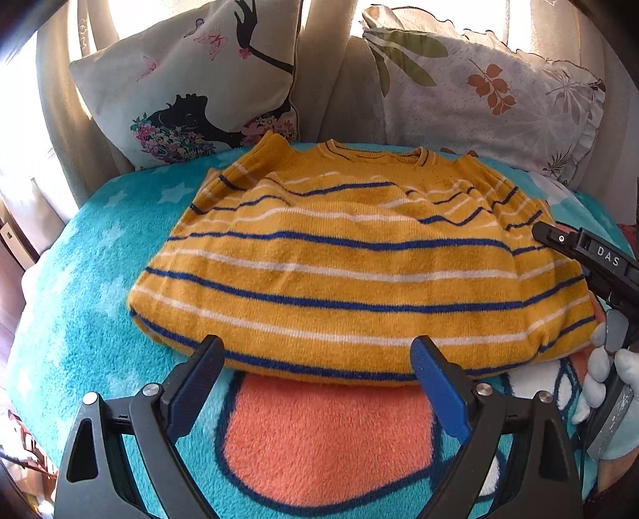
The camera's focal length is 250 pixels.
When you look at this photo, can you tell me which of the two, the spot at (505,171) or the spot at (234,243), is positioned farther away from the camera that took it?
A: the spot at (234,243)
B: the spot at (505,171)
B
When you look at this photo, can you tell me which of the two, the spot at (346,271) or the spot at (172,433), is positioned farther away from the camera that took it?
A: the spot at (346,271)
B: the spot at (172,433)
A
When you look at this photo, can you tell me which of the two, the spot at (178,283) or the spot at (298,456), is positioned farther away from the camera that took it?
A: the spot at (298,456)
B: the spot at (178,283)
B
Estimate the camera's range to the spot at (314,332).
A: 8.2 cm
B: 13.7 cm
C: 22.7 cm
B
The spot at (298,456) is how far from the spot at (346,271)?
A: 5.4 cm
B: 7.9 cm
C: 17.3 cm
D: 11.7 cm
D
